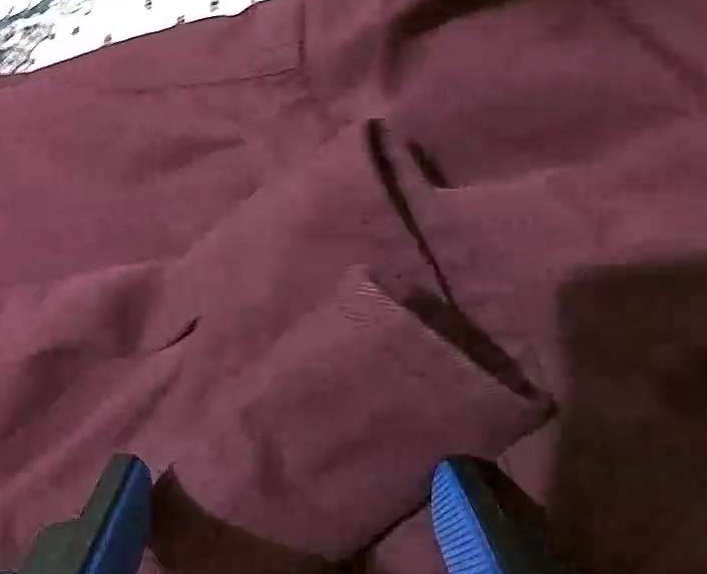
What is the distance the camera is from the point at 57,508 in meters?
0.125

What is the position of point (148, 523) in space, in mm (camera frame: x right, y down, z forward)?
(-38, 44, 106)

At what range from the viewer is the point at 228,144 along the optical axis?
0.149 metres

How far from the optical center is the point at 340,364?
0.369 feet

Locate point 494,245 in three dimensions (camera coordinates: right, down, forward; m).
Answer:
(0.027, -0.008, 0.117)

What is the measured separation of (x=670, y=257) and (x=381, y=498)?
0.229 feet

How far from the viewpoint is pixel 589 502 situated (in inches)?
4.07

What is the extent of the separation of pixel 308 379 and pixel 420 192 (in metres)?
0.043

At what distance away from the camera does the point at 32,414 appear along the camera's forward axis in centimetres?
13.4

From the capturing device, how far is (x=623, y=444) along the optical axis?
104 mm

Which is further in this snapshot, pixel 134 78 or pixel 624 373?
pixel 134 78

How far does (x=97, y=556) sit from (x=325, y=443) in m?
0.048

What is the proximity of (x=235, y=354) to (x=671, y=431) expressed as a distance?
8.8 centimetres

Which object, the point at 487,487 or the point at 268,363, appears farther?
the point at 268,363

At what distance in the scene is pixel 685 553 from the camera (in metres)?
0.095

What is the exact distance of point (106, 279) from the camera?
139 mm

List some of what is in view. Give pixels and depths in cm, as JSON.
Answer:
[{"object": "sleeve cuff", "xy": [406, 358], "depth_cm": 10.9}]

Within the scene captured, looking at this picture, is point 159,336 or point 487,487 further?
point 159,336
